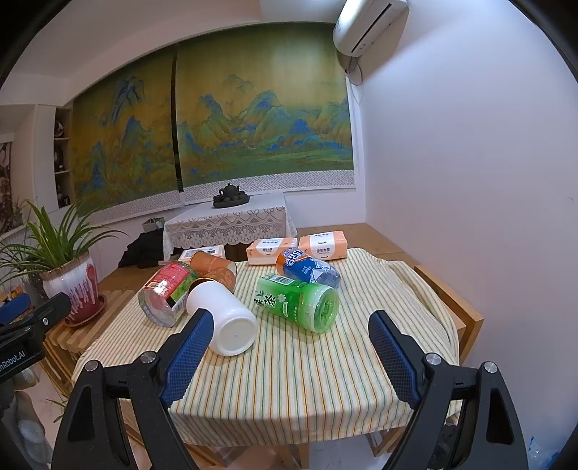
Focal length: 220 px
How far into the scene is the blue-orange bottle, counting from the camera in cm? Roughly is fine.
37
